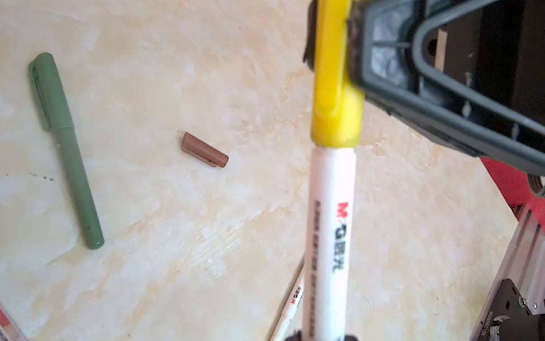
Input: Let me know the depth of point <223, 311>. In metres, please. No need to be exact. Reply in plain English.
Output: I'd estimate 0.30 m.
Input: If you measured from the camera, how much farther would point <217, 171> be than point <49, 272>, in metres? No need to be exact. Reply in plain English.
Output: It's 0.09 m deeper.
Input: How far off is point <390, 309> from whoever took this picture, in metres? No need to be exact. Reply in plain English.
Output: Somewhere near 0.39 m.
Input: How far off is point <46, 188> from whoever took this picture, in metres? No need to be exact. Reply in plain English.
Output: Looks like 0.27 m.
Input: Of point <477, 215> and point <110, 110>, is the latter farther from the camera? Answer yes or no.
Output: No.
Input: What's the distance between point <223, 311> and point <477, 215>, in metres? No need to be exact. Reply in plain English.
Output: About 0.43 m, straight-line.
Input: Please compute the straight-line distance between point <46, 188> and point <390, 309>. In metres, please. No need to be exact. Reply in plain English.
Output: I'd say 0.32 m.
